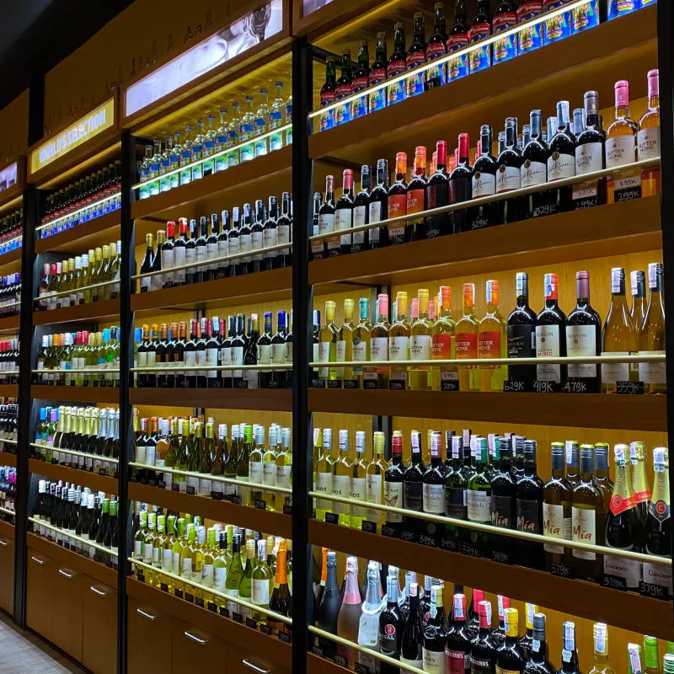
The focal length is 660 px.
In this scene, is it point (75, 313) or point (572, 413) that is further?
point (75, 313)

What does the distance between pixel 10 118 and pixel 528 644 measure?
623 cm

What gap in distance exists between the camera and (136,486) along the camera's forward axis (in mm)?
3242

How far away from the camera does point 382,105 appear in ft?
7.63

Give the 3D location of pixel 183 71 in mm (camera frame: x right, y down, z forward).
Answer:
(-708, -1225, 3023)

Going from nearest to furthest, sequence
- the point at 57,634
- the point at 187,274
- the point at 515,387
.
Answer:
the point at 515,387, the point at 187,274, the point at 57,634

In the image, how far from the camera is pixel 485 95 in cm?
192

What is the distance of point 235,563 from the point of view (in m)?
2.88

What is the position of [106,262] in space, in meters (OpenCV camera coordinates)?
(-1.42, -0.46, 4.05)

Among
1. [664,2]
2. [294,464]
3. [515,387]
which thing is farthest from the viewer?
[294,464]

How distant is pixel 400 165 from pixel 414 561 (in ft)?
4.22

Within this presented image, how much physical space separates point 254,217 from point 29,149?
2398 mm

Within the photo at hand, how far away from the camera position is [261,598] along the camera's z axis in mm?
2584

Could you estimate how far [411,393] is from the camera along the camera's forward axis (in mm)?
2061

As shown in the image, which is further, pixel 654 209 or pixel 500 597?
pixel 500 597

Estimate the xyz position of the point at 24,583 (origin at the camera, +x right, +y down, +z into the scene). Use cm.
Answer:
(-200, 158, 420)

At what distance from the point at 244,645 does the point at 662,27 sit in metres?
2.46

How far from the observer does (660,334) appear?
180 cm

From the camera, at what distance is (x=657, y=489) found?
1722mm

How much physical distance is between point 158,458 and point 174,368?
24.5 inches

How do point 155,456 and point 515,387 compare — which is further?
point 155,456

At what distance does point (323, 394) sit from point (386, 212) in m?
0.68

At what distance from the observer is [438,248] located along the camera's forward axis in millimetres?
2014
